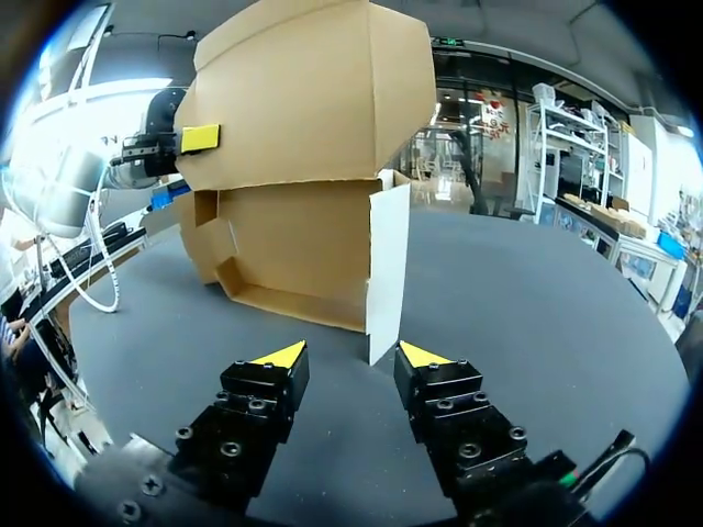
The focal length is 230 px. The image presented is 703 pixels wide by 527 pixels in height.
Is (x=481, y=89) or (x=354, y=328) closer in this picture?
(x=354, y=328)

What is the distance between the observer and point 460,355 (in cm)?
16.7

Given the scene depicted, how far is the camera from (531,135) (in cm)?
201.4

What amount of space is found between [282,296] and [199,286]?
0.491 feet

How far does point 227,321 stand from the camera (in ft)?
0.725

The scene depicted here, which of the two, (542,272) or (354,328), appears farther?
(542,272)

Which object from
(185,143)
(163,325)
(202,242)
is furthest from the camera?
(202,242)

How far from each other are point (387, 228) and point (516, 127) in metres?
3.388

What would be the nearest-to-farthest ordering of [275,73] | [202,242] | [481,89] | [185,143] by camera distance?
1. [275,73]
2. [185,143]
3. [202,242]
4. [481,89]

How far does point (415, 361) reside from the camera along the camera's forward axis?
0.294 feet

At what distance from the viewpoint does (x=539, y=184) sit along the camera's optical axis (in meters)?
2.095

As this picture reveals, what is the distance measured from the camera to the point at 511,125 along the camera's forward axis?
2116 millimetres

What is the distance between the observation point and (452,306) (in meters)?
0.226

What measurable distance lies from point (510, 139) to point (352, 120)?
10.931 ft

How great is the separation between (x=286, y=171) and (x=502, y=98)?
3.443m

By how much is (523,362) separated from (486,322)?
0.199 ft

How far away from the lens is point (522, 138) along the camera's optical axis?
6.943ft

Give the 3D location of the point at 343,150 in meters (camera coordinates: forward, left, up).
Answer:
(0.136, 0.007, 0.072)

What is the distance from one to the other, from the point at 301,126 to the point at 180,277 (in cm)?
33.7

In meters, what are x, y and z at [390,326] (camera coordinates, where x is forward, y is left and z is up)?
(0.175, -0.029, -0.049)

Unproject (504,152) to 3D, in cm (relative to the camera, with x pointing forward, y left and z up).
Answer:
(234.6, -201.8, 149.2)

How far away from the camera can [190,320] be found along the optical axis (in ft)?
0.717

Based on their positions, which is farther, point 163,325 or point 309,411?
point 163,325
